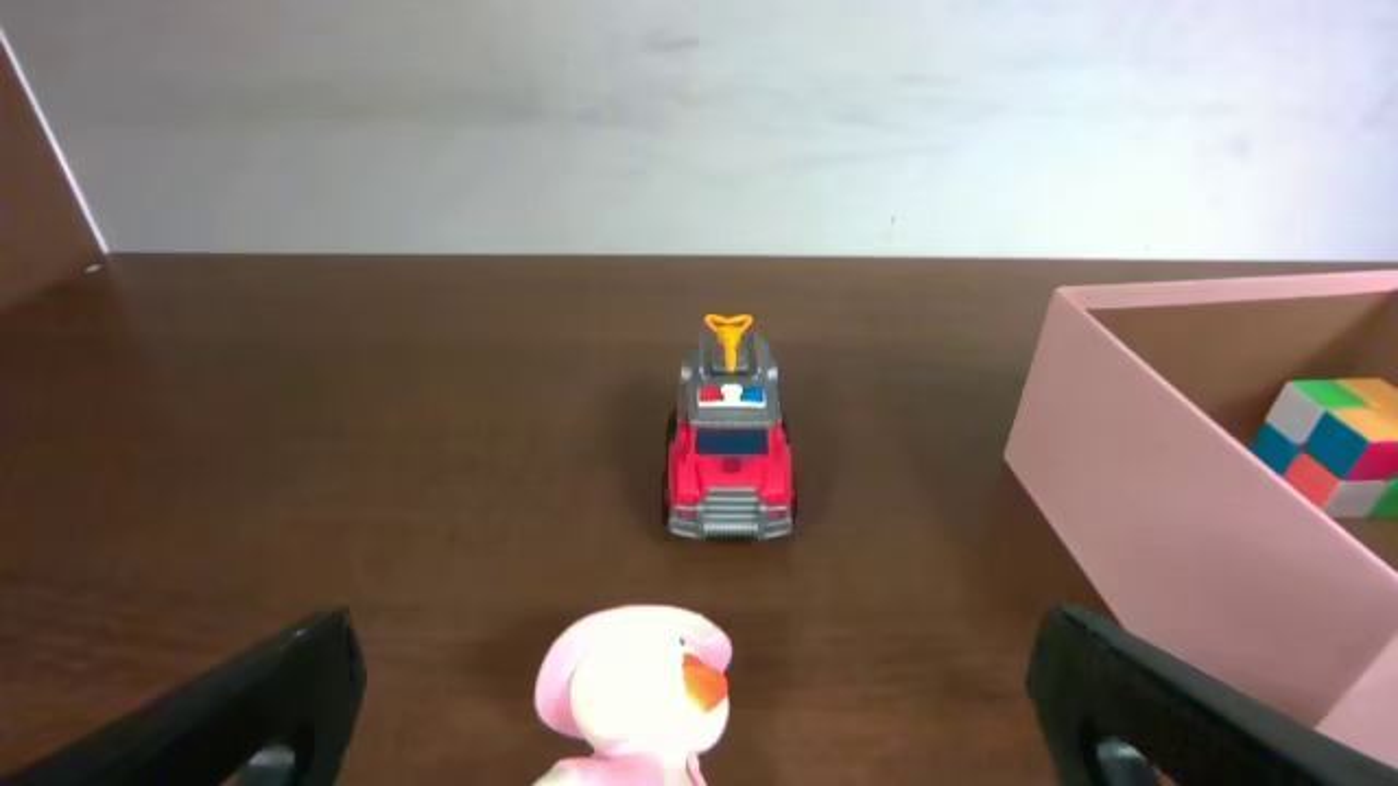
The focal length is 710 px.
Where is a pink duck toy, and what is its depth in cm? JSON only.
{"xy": [634, 684], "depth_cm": 22.9}
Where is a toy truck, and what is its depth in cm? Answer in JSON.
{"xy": [730, 479], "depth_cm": 32.4}
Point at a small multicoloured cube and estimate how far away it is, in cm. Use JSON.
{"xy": [1327, 437], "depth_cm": 34.0}
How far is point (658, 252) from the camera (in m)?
0.631
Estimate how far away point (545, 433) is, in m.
0.415
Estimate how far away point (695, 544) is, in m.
0.341
